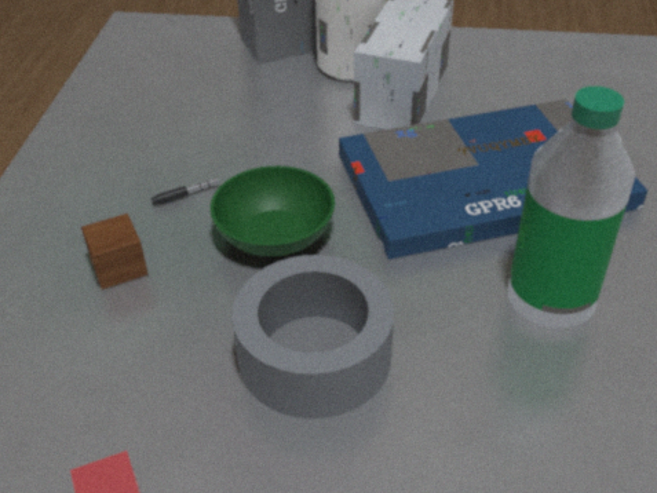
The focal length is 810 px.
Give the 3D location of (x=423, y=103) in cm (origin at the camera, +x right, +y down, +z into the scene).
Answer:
(9.3, -13.9, 79.6)

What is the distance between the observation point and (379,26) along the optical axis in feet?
2.582

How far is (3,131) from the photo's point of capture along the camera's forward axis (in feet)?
6.729

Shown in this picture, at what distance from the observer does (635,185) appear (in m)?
0.694

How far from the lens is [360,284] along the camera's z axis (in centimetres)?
57.4

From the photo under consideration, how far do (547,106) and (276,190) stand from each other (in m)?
0.281

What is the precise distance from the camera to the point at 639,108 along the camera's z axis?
2.689ft

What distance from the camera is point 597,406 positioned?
1.810 feet

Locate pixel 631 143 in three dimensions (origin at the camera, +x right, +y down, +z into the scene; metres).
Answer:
(0.288, -0.097, 0.775)

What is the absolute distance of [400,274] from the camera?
0.649m

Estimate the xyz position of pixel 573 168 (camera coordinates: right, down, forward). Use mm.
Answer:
(157, -50, 521)

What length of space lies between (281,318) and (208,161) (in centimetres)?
22.2

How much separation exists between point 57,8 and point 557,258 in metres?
2.345

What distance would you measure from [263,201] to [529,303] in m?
0.243

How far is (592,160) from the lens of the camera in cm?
51.6

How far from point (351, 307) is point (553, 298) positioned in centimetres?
14.5

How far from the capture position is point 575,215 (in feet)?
1.747
